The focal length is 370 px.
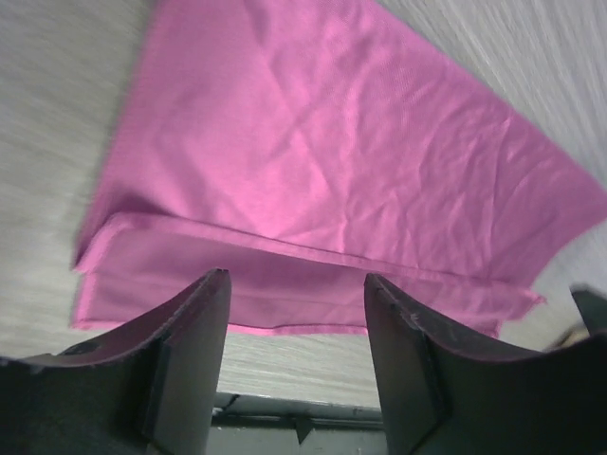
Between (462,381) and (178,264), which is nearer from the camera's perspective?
(462,381)

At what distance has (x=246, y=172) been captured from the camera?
21.9 centimetres

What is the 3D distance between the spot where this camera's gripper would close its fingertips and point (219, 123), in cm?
9.9

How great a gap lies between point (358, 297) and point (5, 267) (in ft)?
0.810

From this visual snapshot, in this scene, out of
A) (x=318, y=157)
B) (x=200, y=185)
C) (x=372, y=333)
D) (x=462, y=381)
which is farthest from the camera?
(x=318, y=157)

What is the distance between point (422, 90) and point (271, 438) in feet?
1.177

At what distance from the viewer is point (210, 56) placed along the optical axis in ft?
0.589

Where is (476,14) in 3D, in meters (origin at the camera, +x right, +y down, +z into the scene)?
(0.110, -0.137, 0.234)

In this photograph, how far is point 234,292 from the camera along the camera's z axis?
26.1cm

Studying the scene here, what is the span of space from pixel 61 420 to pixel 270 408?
356mm

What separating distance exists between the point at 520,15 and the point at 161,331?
29.5cm

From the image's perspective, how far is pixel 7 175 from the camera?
168mm

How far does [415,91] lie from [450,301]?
0.239m

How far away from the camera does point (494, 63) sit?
261mm

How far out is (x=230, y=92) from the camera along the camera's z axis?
0.192 meters

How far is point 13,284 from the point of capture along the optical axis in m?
0.194

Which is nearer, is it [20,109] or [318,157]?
[20,109]

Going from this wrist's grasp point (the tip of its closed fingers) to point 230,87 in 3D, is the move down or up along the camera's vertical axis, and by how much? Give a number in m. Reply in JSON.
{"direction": "up", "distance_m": 0.091}

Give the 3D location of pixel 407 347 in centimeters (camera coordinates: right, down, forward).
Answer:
(2.5, 2.9, 9.1)

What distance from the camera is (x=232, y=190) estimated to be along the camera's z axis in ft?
0.727

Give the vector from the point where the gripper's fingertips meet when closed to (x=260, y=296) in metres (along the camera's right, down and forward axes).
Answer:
(-0.029, 0.031, 0.124)

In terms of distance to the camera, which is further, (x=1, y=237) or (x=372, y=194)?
(x=372, y=194)

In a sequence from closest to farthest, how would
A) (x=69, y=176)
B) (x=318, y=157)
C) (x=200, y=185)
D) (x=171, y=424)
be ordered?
(x=171, y=424)
(x=69, y=176)
(x=200, y=185)
(x=318, y=157)

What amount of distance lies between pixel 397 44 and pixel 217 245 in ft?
0.534

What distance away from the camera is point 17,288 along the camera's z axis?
0.196m

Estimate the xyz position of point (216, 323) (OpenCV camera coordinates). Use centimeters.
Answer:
(-3.0, 3.3, 12.9)

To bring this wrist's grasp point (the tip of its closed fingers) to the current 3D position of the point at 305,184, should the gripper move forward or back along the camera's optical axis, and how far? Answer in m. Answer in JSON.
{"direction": "forward", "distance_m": 0.093}
